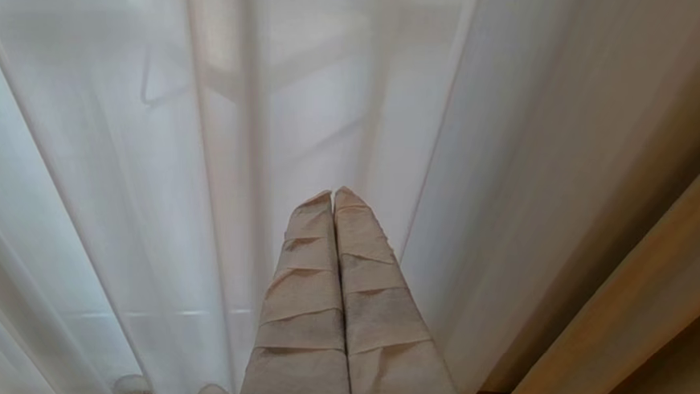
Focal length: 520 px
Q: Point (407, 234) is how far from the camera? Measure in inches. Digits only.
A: 28.2
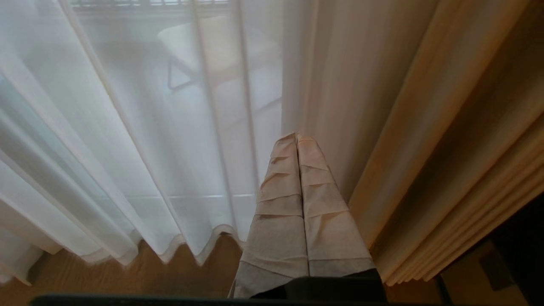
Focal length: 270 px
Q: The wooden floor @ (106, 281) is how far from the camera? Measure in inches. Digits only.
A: 42.0
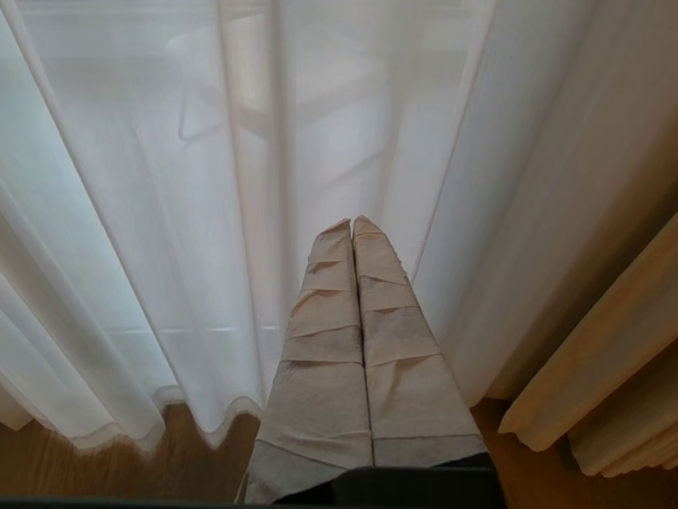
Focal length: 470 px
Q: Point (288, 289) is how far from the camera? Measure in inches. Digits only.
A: 29.8
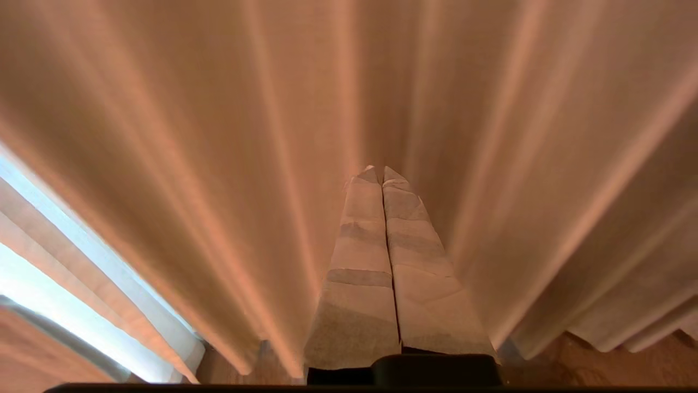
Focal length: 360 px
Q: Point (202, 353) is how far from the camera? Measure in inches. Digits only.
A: 42.5
